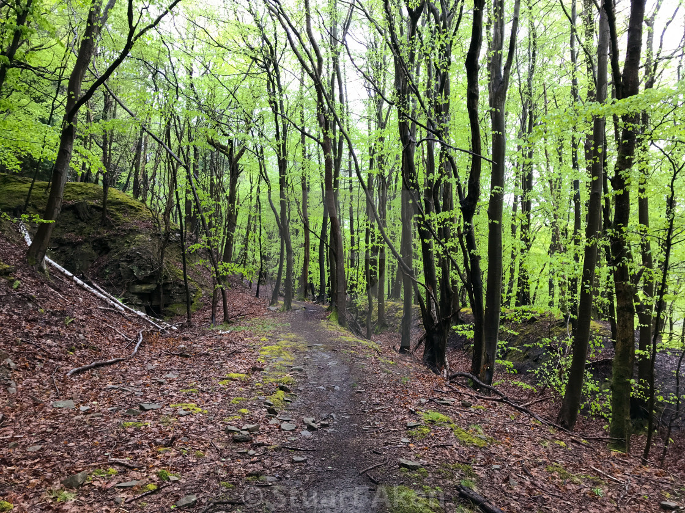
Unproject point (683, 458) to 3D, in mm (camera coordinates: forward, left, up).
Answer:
(8281, -7710, -4570)

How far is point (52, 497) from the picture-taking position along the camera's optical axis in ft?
10.3

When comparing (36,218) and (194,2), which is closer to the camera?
(36,218)

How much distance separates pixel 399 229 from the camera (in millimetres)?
24766

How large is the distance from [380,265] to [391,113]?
7.39m

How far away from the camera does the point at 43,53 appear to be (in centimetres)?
1474

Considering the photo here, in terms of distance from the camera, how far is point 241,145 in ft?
51.4

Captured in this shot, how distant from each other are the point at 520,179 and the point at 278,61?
440 inches

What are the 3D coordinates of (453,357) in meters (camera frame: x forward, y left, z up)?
(16.48, -5.00, -4.56)

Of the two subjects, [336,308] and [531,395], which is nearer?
[531,395]

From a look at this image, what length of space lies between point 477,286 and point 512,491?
16.7 feet

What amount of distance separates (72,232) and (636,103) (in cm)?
1865

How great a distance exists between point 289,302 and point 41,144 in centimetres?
1142

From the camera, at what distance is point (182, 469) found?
374cm

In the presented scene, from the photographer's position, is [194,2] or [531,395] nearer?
[531,395]

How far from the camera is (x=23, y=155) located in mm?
12078

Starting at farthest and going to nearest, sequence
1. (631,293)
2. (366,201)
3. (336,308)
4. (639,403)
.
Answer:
(366,201)
(336,308)
(639,403)
(631,293)

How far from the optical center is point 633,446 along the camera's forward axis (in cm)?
905

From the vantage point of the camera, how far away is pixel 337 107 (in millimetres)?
14734

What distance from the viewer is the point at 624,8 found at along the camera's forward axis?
440 inches

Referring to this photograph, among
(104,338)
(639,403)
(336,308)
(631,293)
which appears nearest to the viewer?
(631,293)

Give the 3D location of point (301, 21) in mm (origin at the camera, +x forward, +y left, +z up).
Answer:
(13250, 1494, 8530)

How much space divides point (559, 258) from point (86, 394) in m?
9.46
